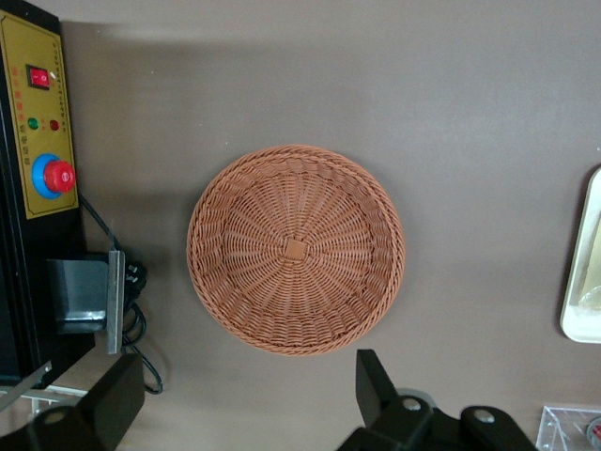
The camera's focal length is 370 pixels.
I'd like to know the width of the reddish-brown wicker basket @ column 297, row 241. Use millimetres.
291 millimetres
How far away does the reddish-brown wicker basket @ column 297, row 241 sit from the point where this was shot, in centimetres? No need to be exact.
53 centimetres
